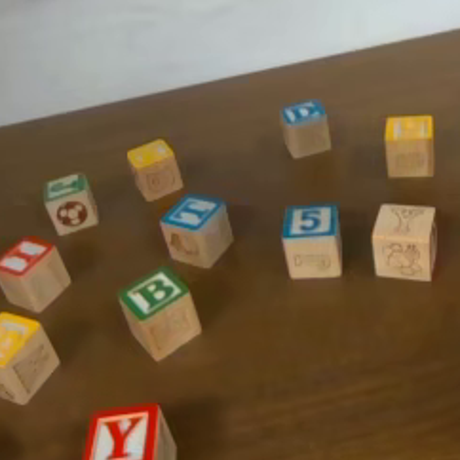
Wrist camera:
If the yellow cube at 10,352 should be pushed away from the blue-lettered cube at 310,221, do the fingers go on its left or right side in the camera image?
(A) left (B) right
(B)
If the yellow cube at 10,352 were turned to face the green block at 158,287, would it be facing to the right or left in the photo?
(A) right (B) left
(A)
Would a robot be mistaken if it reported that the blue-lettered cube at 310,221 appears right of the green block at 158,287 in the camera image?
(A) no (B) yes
(A)
